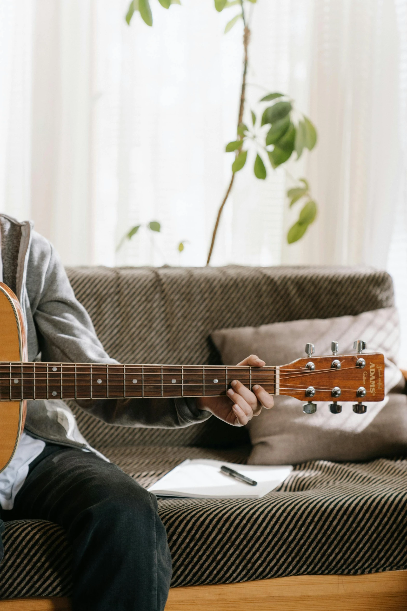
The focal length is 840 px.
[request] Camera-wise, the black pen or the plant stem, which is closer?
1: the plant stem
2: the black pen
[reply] 2
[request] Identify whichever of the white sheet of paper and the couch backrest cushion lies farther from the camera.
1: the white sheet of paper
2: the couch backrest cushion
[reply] 2
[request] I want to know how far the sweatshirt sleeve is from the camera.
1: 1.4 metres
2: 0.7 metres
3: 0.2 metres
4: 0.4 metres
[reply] 1
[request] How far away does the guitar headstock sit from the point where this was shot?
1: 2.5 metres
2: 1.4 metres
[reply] 2
